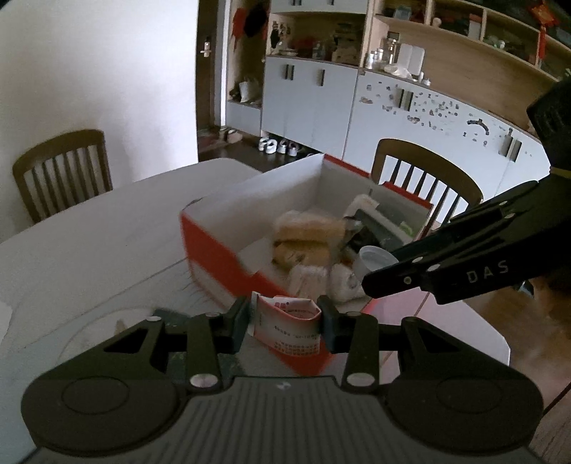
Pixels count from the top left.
Prompt: What's the range from the camera to pixel column 120, row 282 (inches)? Number only.
Response: 12.7

Prompt: What's the camera depth reading for the pink packet seen at column 291, row 327 (inches)? Number only. Answer "absent" if you can't see it.
Response: 5.1

Prompt: What's the spatial distance between pixel column 256, row 286 and pixel column 322, row 70 (inches)? Number only.
Response: 85.4

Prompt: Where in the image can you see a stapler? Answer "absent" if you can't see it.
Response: absent

